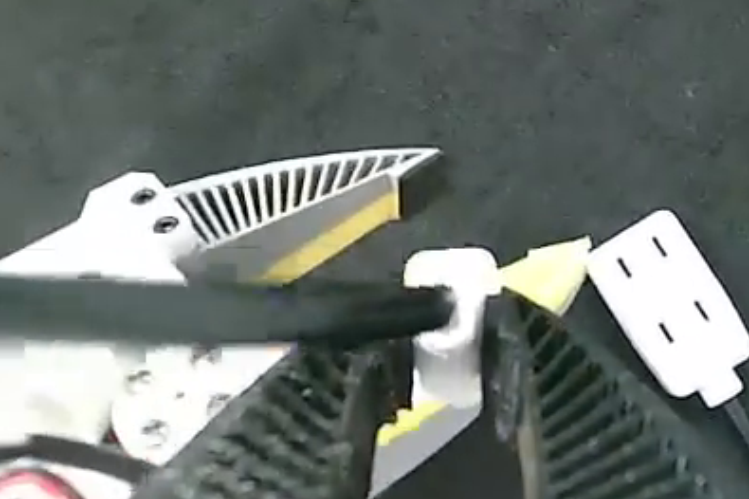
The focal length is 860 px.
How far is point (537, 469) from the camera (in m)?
0.097
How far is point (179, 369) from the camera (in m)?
0.154
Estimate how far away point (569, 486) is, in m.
0.093
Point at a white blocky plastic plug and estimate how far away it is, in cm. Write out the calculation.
Pixel: (668, 302)
Edge pixels: (624, 232), (729, 396)
Size in the image = sqrt((729 - 624)^2 + (396 - 232)^2) = 195 px
True size: about 5.5 cm
Distance from the camera = focal length * true size / size in the image = 860 * 5.5 / 195 = 24.3 cm
